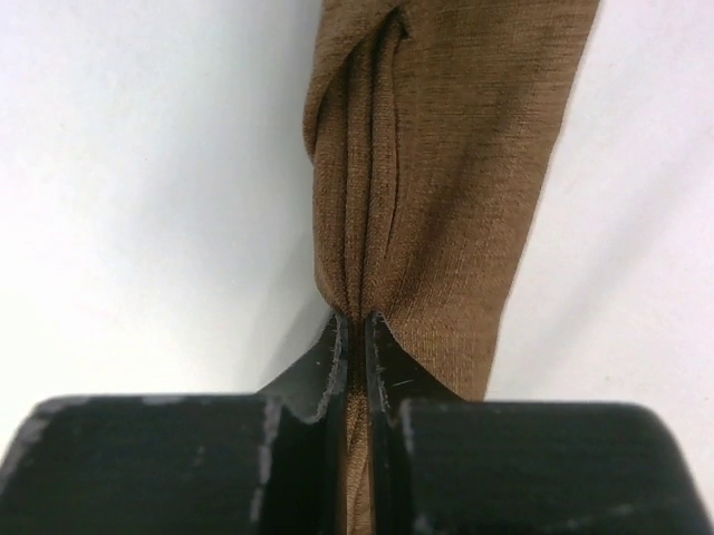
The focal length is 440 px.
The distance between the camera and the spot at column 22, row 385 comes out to 17.5 cm.
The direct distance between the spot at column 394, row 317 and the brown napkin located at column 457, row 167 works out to 5.7 cm.
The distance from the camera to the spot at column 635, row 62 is 15.8 cm.
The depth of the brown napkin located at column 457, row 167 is 15.3 cm.
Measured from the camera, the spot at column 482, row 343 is 17.2 cm away.
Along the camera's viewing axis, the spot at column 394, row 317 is 15.8 cm out.
